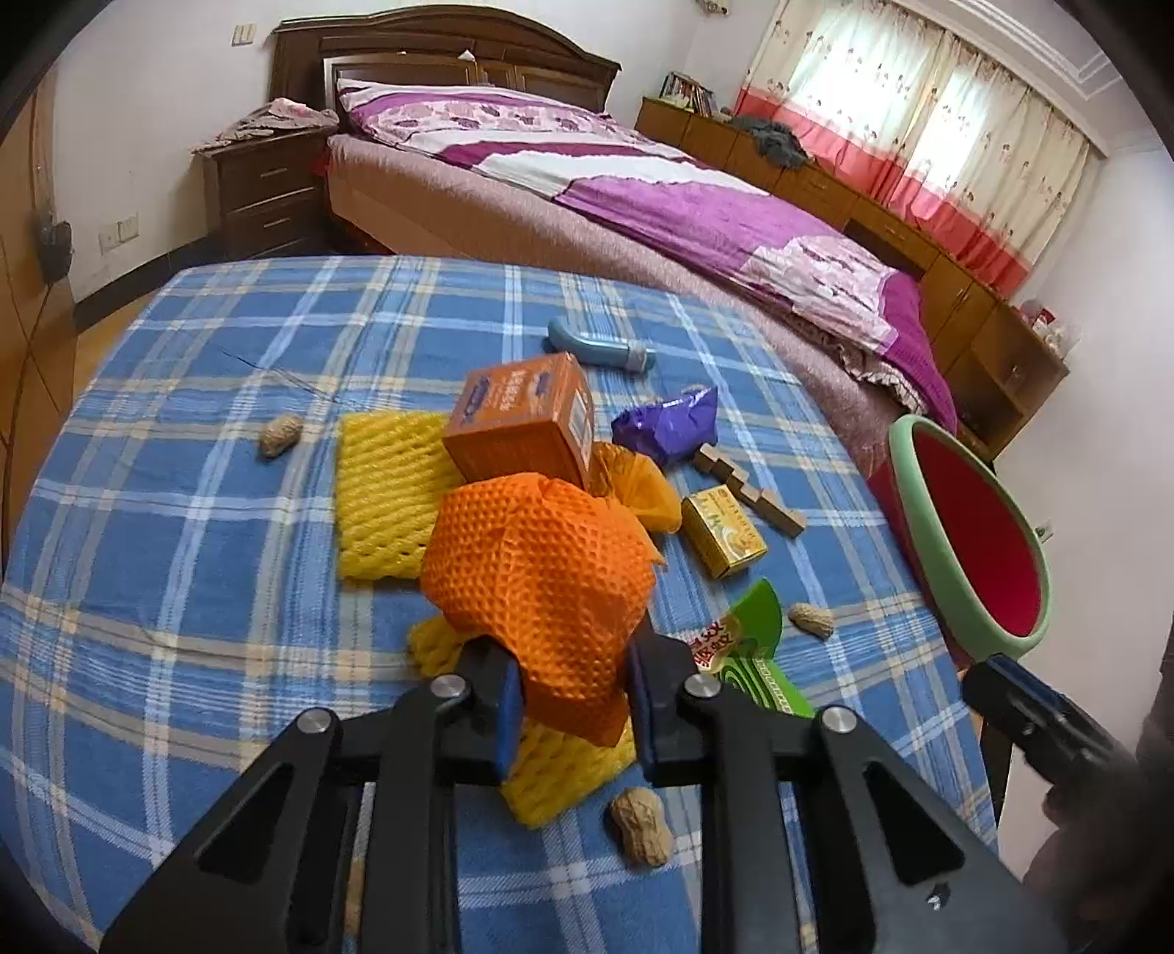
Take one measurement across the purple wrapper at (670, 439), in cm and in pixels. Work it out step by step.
Actual span ≈ 3.2 cm
Opposite edges: (660, 402), (677, 460)
Span in the image = √((677 − 660)² + (460 − 402)²) = 60 px
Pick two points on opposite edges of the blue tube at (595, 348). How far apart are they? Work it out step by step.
Actual span ≈ 7.1 cm
Opposite edges: (547, 335), (653, 365)
Span in the image = √((653 − 547)² + (365 − 335)²) = 110 px
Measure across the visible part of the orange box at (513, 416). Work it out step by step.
Actual span ≈ 5.7 cm
Opposite edges: (452, 413), (593, 421)
Span in the image = √((593 − 452)² + (421 − 413)²) = 141 px
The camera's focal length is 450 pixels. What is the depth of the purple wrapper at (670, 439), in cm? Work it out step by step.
Distance = focal length × actual span ÷ span in the image = 450 × 3.2 ÷ 60 = 24.0 cm
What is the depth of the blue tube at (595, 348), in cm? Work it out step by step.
Distance = focal length × actual span ÷ span in the image = 450 × 7.1 ÷ 110 = 29.0 cm
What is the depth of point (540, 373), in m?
0.173
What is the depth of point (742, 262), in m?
0.700
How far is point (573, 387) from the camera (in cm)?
17.5
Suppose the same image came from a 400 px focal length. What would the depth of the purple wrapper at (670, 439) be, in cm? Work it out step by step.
Distance = focal length × actual span ÷ span in the image = 400 × 3.2 ÷ 60 = 21.3 cm
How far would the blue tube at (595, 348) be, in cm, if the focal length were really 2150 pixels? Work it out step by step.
Distance = focal length × actual span ÷ span in the image = 2150 × 7.1 ÷ 110 = 138.8 cm
